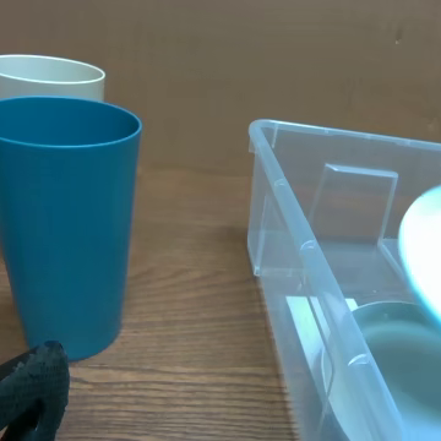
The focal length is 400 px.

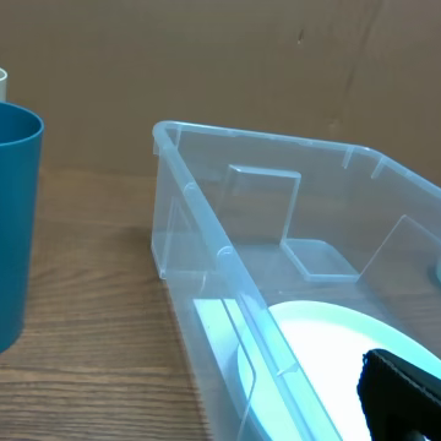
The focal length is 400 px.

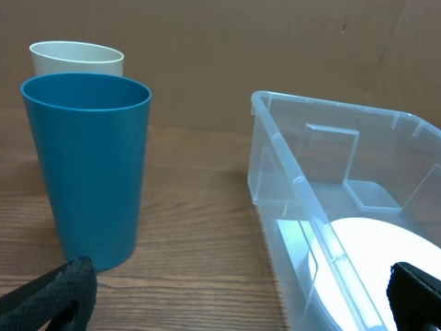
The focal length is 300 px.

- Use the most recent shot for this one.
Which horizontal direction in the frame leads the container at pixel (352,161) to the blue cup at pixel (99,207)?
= left
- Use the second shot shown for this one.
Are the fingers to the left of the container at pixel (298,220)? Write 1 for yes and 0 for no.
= 1
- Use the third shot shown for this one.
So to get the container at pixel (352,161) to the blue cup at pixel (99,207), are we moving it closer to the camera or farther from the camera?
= closer
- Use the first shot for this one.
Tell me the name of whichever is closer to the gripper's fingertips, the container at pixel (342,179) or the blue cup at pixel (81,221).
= blue cup
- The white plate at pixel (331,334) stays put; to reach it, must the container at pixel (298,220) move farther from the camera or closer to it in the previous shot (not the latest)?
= closer
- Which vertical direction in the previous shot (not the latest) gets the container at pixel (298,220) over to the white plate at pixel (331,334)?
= down
